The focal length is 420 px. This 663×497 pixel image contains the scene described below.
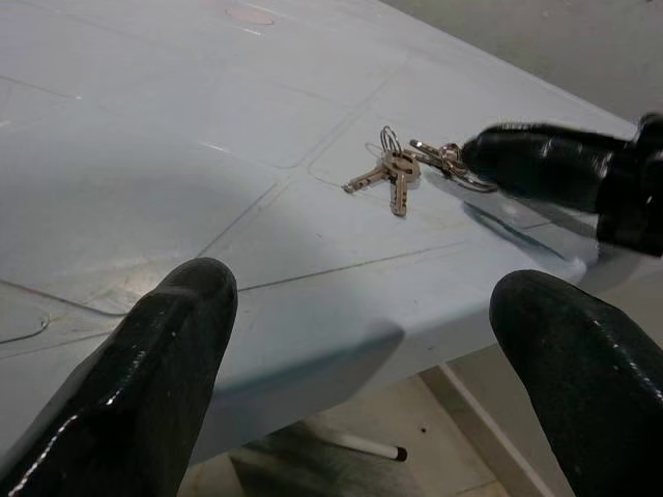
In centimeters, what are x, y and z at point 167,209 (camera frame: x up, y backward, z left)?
(1.6, -16.7, 6.8)

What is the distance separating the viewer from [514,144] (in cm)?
21.2

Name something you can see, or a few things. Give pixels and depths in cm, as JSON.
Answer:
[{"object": "keys", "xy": [395, 175], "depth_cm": 23.3}]

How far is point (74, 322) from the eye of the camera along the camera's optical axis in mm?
119

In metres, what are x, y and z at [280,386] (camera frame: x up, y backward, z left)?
(-0.043, -0.131, 0.018)

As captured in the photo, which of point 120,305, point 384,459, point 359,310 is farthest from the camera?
point 384,459

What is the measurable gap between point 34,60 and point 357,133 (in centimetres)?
19.1

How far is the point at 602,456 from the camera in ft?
0.21

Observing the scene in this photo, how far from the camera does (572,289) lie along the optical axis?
3.30 inches

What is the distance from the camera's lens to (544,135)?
204mm

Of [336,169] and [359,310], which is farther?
[336,169]

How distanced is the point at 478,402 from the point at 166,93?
2.892ft

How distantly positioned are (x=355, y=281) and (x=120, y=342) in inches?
4.30

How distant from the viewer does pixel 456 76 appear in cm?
46.4

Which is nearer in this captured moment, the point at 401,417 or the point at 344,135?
the point at 344,135

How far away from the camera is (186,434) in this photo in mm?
73

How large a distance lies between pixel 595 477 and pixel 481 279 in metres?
0.12

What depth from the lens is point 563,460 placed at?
0.07 metres
